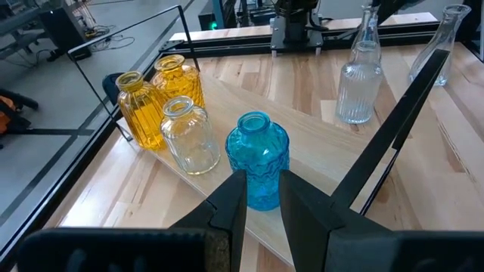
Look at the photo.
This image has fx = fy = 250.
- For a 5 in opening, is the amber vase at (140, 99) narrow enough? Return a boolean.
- True
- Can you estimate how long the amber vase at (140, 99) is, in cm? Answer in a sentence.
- The estimate for the length of the amber vase at (140, 99) is 11.6 cm.
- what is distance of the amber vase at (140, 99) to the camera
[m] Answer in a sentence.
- The amber vase at (140, 99) appears at a camera distance of 0.326 m.
